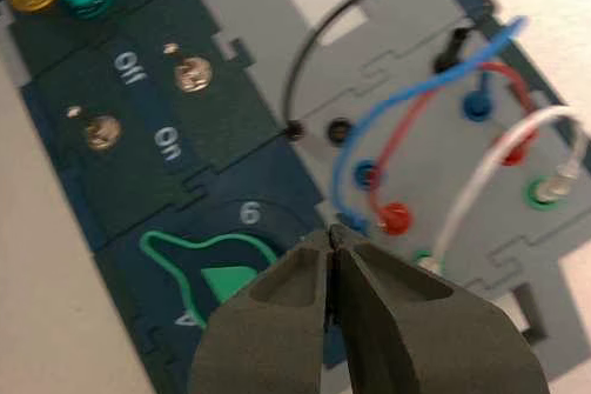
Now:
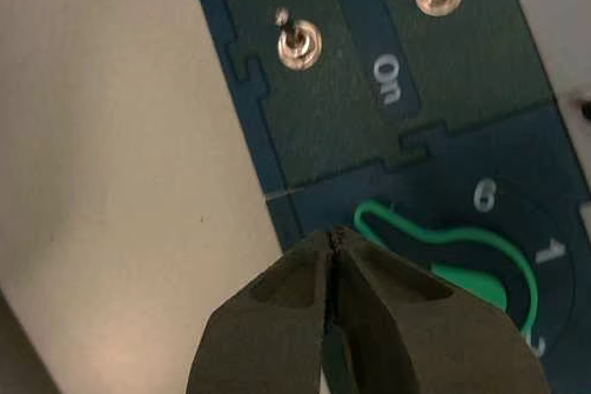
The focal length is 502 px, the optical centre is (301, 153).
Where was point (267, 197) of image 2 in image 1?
[94, 252]
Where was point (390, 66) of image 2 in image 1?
[169, 133]
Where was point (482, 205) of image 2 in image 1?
[248, 219]
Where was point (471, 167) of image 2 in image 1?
[236, 193]
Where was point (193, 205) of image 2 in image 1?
[69, 297]
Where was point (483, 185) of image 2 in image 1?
[247, 204]
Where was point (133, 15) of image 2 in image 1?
[5, 147]
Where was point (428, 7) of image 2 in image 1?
[187, 88]
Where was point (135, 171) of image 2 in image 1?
[16, 278]
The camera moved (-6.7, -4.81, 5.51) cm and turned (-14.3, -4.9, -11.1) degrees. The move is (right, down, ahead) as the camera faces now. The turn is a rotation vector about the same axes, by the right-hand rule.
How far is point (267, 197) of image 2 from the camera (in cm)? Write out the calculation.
Match in image 1: (94, 252)
Lens distortion: small
Corrected for the turn = (94, 252) rotated by (14.3, 4.9, 11.1) degrees = (141, 89)
Shift in x = 141 - 267 = -126 px
Pixels from centre = 141 - 301 = -160 px
Depth = (focal length * move right - pixels from centre * move ahead) / shift = (502 * (-6.7) - (-160) * 5.51) / (-126) = (-3363.4 - (-881.6)) / (-126) = -2481.8 / (-126) = 19.7 cm
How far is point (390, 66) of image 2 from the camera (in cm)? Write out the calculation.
Match in image 1: (169, 133)
Lens distortion: small
Corrected for the turn = (169, 133) rotated by (14.3, 4.9, 11.1) degrees = (228, -16)
Shift in x = 228 - 390 = -162 px
Pixels from centre = 228 - 301 = -73 px
Depth = (focal length * move right - pixels from centre * move ahead) / shift = (502 * (-6.7) - (-73) * 5.51) / (-162) = (-3363.4 - (-402.23)) / (-162) = -2961.17 / (-162) = 18.3 cm
